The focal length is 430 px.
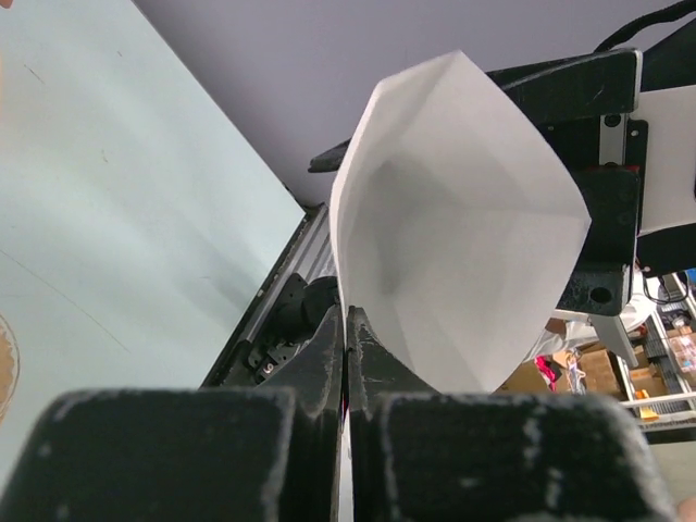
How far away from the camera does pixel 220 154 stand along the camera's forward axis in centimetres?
69.8

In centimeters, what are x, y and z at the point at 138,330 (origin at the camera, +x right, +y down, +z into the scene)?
(-24.7, 7.6, 48.9)

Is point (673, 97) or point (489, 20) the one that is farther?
point (489, 20)

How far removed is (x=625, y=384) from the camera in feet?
11.879

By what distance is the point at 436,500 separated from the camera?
0.029 meters

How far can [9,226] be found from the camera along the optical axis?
0.420 metres

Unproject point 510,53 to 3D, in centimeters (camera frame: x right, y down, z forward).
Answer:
(24.3, -32.2, 64.5)

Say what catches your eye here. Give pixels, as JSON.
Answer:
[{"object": "cone", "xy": [457, 218]}]

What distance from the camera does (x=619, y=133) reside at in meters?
0.170

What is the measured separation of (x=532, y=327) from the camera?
6.31 inches

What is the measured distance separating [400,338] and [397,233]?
41 millimetres

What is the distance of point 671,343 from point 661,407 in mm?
529

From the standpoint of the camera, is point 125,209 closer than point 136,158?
Yes

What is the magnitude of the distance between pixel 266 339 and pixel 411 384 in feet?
1.864

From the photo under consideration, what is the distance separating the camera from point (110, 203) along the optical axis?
516mm

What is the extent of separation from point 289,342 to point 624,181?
538 mm

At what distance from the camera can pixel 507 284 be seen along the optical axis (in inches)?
6.40

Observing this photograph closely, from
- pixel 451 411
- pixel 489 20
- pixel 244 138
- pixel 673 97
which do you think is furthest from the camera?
pixel 244 138
